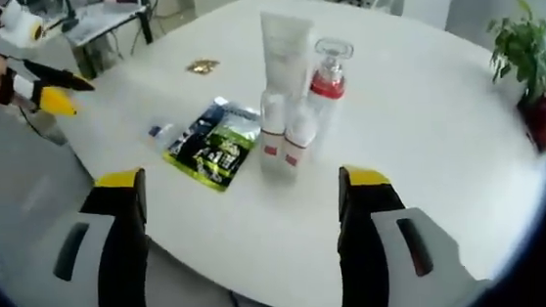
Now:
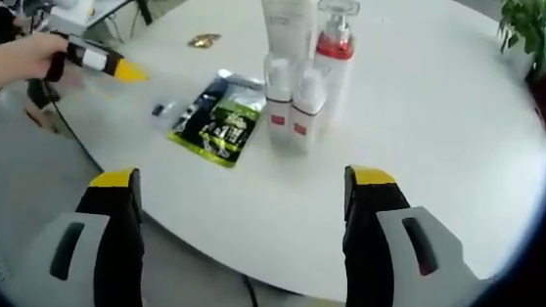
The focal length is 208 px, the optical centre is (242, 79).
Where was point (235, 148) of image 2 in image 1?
[227, 173]
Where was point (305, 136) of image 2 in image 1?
[296, 167]
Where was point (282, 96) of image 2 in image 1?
[276, 129]
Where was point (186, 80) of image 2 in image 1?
[183, 104]
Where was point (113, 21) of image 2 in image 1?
[115, 36]
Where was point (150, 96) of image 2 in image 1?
[147, 116]
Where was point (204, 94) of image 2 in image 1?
[201, 119]
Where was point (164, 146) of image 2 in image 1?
[159, 166]
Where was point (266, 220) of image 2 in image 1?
[254, 242]
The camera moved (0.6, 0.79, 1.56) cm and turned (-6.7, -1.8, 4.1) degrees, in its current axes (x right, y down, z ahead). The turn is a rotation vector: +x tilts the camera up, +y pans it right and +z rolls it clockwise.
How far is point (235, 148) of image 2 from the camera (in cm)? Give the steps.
Match in image 1: (227, 173)
Lens distortion: too large to triangulate
Depth ~ 25.8 cm
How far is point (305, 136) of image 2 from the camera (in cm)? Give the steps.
Match in image 1: (296, 167)
Lens distortion: too large to triangulate
Depth ~ 20.6 cm
